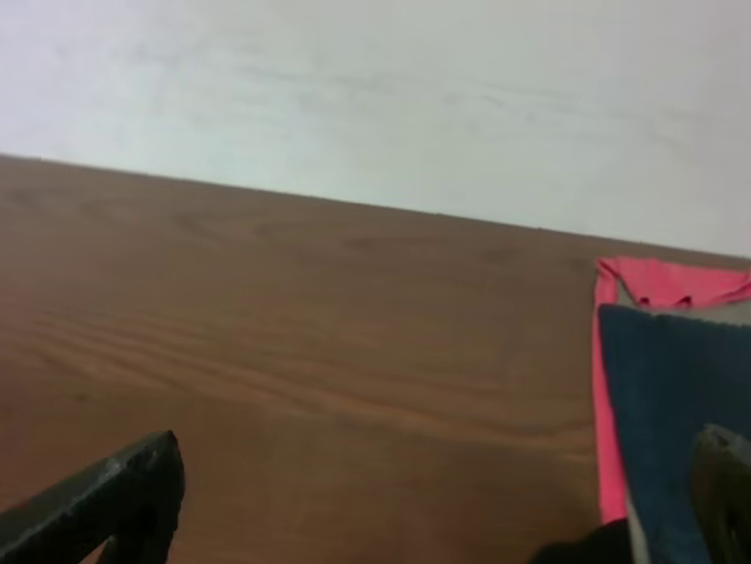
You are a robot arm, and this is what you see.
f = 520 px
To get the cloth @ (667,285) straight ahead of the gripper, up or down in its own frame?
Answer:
down
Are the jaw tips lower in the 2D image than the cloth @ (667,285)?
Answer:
yes
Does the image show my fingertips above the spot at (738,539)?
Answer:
yes
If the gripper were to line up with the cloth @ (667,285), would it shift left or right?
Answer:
right
